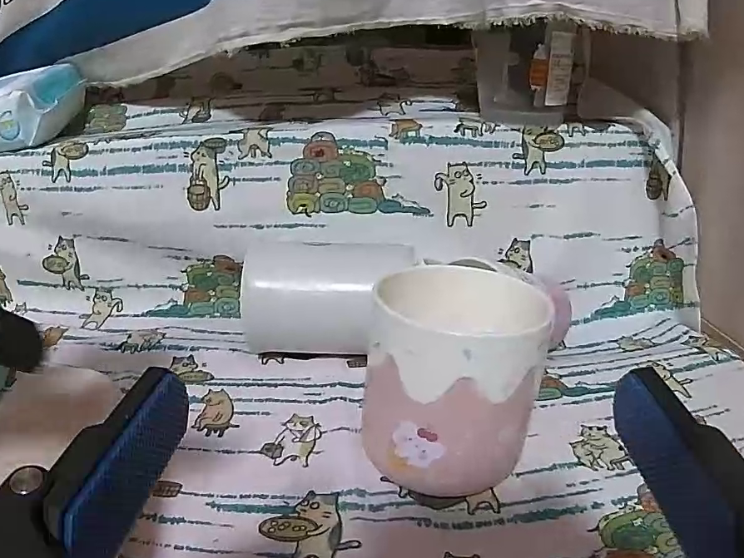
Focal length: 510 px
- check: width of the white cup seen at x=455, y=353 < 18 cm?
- Yes.
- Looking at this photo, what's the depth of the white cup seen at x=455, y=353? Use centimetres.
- Roughly 19.1 cm.
